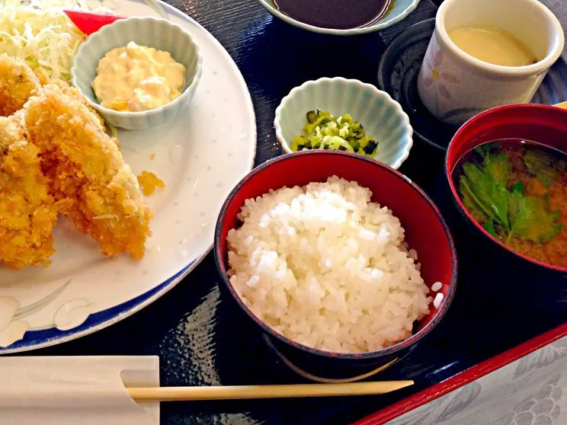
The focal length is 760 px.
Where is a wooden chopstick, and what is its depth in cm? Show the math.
Location: (261, 391)
Edges: (131, 396), (412, 382)
Size in the image = sqrt((412 - 131)^2 + (396 - 382)^2) = 281 px
Physical size: about 11.6 cm
Depth = focal length * physical size / size in the image = 760 * 11.6 / 281 = 31.4 cm
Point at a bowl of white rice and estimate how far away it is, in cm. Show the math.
Location: (336, 262)
Edges: (233, 191), (434, 326)
Size in the image = sqrt((434 - 233)^2 + (326 - 191)^2) = 242 px
Physical size: about 10.2 cm
Depth = focal length * physical size / size in the image = 760 * 10.2 / 242 = 32.0 cm
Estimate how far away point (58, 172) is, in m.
0.35
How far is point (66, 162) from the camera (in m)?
0.34
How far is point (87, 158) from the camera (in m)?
0.34
